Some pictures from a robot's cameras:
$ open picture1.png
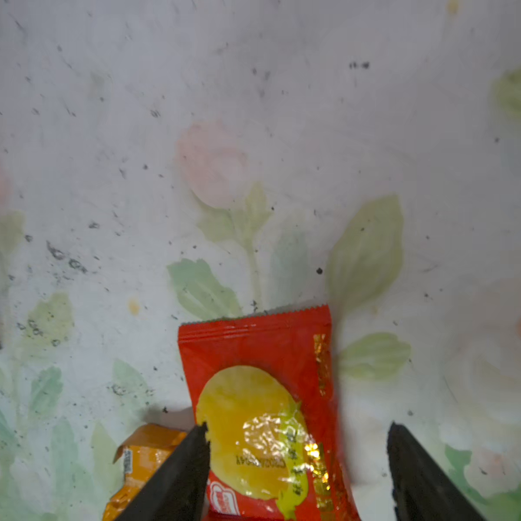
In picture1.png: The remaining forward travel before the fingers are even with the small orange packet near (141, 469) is 3.7cm.
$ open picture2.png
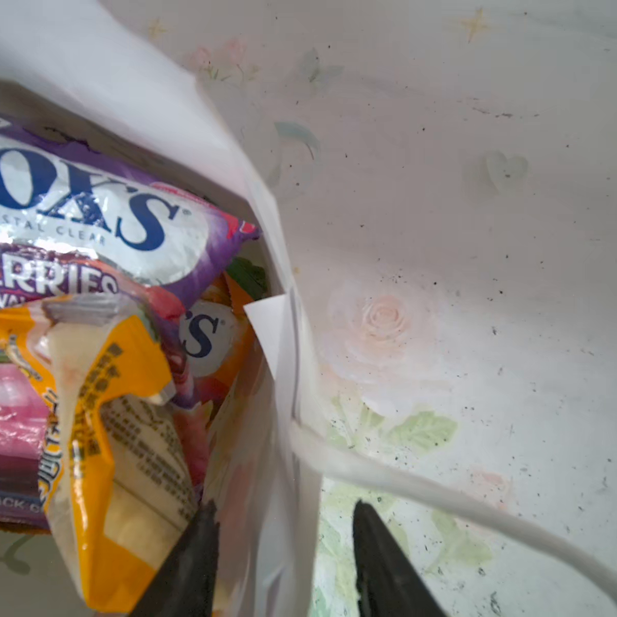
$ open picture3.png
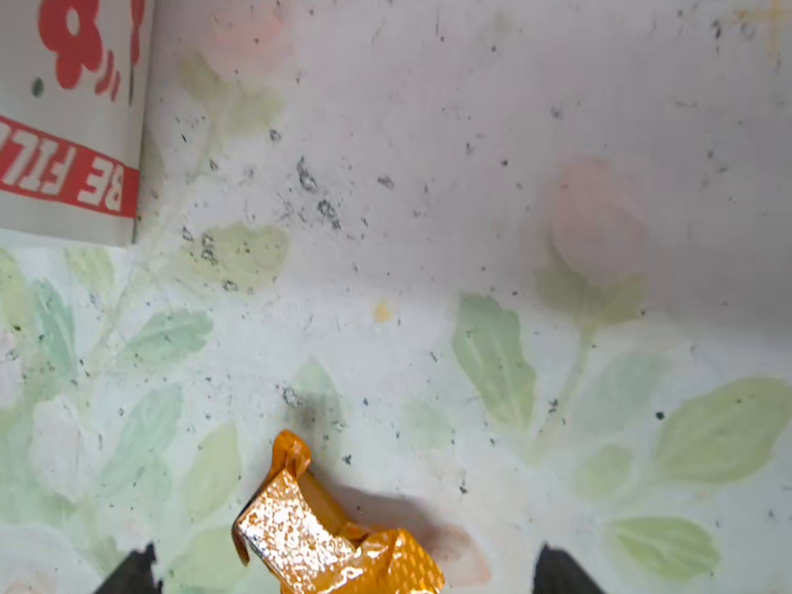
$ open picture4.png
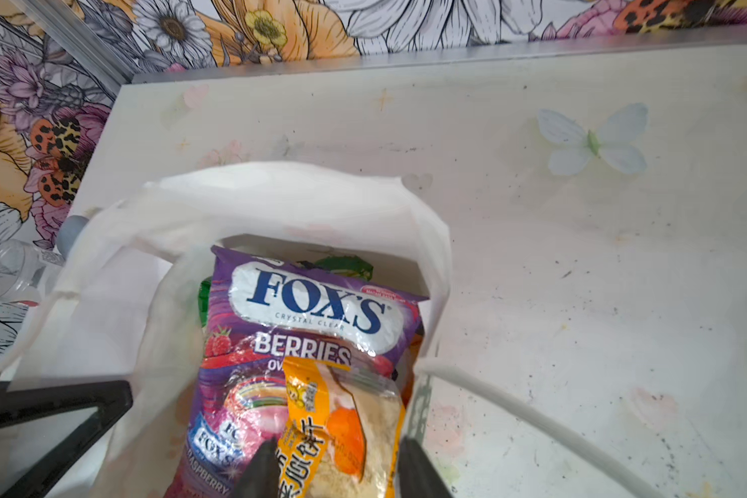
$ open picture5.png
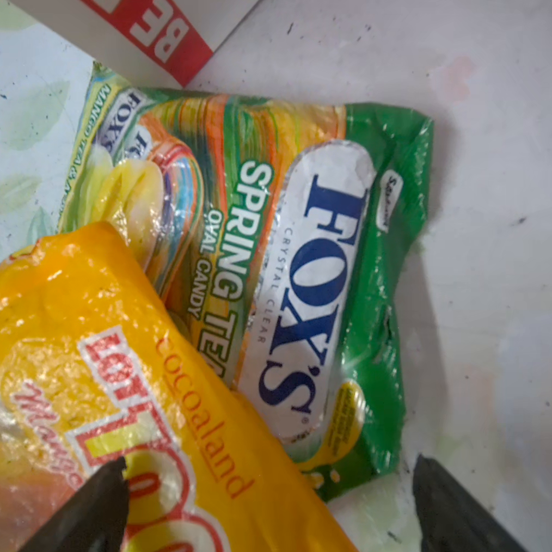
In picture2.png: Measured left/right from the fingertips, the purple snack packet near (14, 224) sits 7.7cm left.
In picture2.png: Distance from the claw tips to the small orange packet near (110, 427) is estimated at 5.2cm.
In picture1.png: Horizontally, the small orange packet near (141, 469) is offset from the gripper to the left.
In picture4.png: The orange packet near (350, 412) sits 6.8cm from the gripper's fingertips.
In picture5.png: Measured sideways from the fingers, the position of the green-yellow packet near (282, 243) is 0.6cm right.
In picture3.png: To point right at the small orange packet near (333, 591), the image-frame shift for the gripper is down.
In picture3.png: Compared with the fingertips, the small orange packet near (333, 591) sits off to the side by 0.3cm left.
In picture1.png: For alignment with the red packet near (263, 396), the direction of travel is left.
